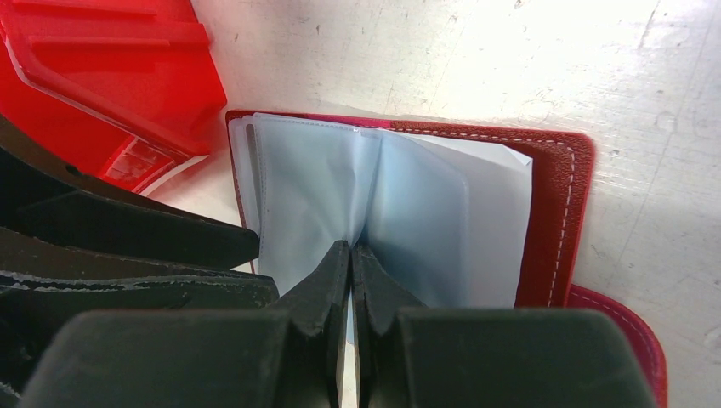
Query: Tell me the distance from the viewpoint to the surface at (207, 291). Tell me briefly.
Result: 13.1cm.
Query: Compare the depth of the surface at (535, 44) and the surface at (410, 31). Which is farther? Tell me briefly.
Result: The surface at (410, 31) sits farther back.
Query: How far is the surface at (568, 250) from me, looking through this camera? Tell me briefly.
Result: Around 9.8cm.
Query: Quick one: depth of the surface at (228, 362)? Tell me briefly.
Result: The camera is 3.0cm from the surface at (228, 362).
